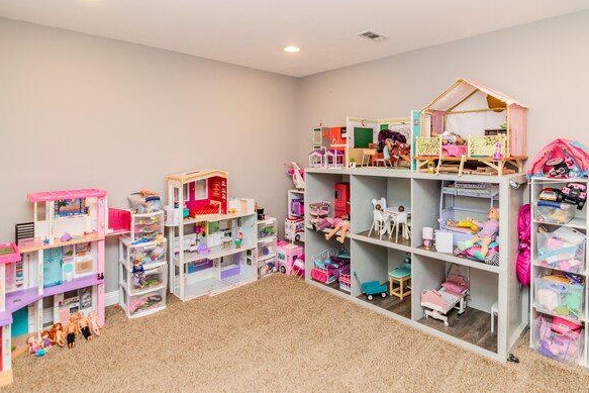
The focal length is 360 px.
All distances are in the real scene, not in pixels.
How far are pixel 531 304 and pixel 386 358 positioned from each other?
1.06 meters

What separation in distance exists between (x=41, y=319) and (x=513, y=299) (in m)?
3.41

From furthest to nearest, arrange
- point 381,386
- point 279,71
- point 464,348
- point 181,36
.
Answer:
point 279,71
point 181,36
point 464,348
point 381,386

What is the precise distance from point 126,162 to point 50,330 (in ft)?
4.73

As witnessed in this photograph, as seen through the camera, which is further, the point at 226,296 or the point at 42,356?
the point at 226,296

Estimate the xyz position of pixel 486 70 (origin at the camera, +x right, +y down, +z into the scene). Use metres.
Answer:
(1.52, -1.00, 2.92)

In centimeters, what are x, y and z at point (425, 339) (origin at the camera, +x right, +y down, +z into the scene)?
(96, 105, 265)

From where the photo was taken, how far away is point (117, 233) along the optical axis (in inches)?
118

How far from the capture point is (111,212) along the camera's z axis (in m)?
3.10

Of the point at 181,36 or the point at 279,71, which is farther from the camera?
the point at 279,71

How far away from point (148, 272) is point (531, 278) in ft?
9.55

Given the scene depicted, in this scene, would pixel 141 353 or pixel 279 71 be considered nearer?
pixel 141 353

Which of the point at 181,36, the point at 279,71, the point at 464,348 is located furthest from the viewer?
the point at 279,71

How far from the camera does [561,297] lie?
237 centimetres

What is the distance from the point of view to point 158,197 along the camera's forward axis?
10.3ft

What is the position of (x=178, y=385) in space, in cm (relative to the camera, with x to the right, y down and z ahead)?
(-69, 113, 215)

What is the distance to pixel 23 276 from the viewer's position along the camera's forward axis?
2.64 metres

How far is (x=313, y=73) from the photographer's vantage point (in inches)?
168

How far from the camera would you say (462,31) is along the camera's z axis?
9.40ft

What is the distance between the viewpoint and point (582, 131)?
2510 mm

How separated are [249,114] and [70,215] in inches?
81.1

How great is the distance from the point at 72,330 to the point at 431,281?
281 centimetres

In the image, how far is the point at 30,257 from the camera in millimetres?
2667
